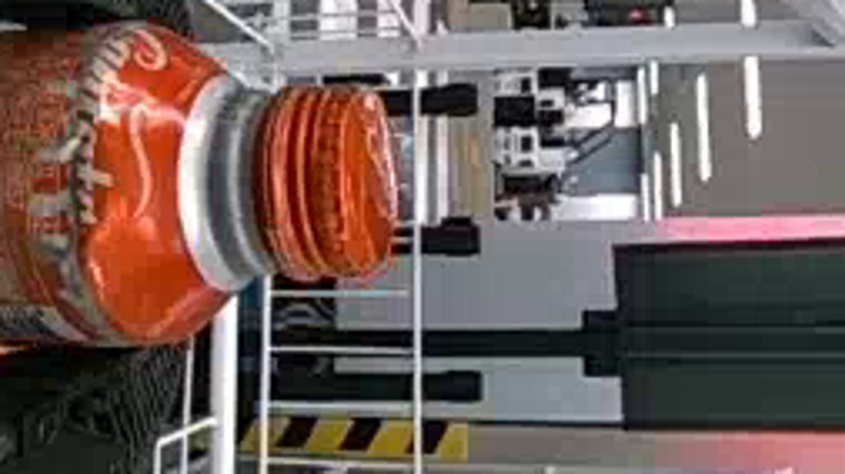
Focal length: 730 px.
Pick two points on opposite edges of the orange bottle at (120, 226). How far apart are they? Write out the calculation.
Real size ≈ 6.0 cm
Endpoints: (107, 24), (128, 344)
Size in pixels = √((128 − 107)² + (344 − 24)²) = 321 px
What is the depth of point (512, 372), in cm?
174.8
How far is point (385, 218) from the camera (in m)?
0.14
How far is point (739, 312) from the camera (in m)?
1.22
